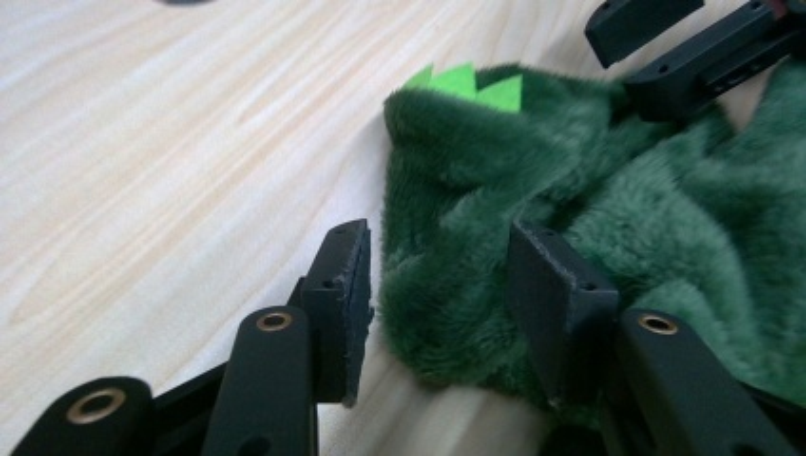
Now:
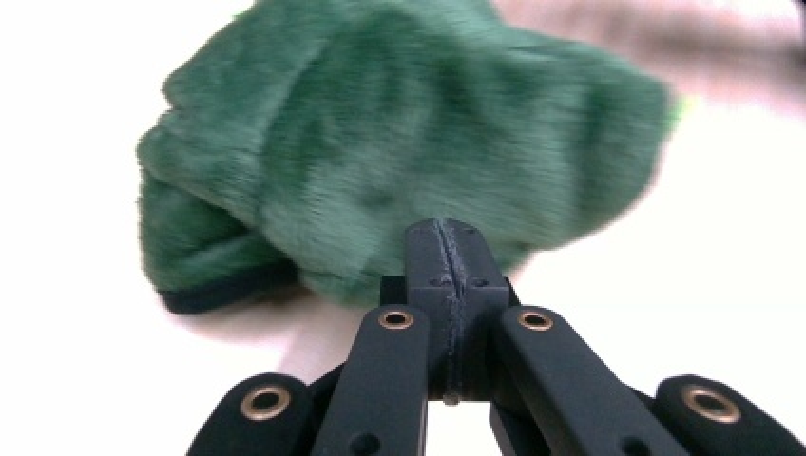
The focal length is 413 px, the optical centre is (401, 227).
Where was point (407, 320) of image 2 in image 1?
on the gripper
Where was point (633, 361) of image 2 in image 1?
out of view
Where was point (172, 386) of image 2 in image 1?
out of view
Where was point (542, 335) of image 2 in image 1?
on the gripper
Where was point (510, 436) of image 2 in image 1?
on the gripper
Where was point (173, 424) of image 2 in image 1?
out of view
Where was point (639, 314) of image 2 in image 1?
out of view
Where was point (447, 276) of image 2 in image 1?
moved
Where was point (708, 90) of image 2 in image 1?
out of view
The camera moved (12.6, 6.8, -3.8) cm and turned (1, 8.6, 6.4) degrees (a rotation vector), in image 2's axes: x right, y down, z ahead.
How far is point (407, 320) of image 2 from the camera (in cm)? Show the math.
In image 1: it moves with the camera, so can't triangulate
Depth by eye ≈ 7.1 cm
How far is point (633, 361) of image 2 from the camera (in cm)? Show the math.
In image 1: out of view, so can't triangulate
Depth by eye ≈ 14.6 cm
